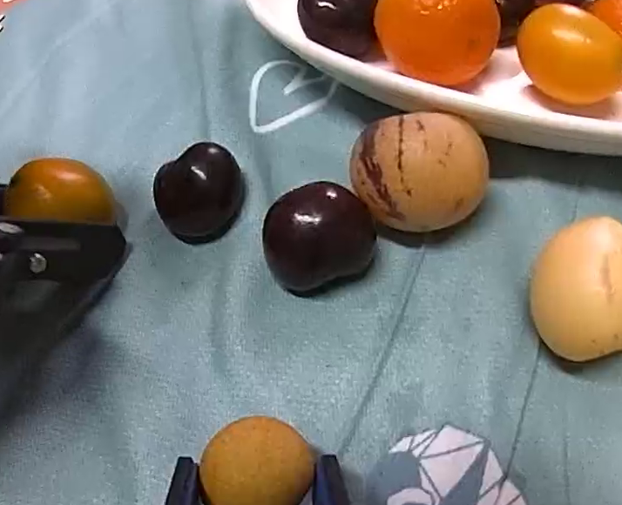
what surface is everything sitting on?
a blue-green cloth with white printed designs
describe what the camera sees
Dark cherry-like fruits and round tan and yellowish fruits lie around, with more dark and orange fruits on a white dish at the top and gripper jaws around a tan one at the bottom.
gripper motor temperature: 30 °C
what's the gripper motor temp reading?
The gripper motor is reading 30 °C.
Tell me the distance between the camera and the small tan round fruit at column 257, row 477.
10.2 cm.
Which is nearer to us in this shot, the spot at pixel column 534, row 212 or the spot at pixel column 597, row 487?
The spot at pixel column 597, row 487.
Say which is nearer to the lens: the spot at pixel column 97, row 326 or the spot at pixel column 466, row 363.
The spot at pixel column 466, row 363.
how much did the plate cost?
can't tell from a photo
